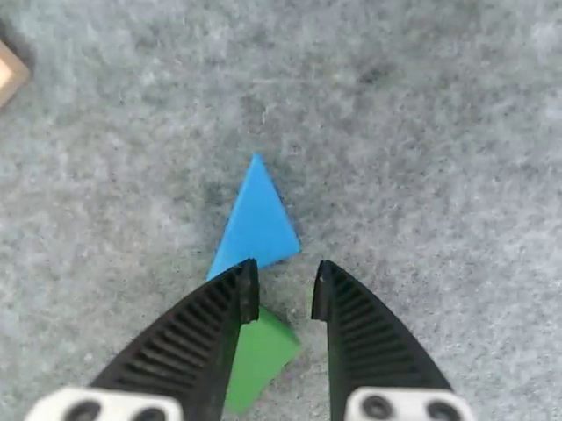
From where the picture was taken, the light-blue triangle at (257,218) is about 12.6 cm away.
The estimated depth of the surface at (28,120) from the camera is 12.2 cm.
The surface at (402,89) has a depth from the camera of 12.6 cm.
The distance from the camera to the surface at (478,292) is 14.8 cm.
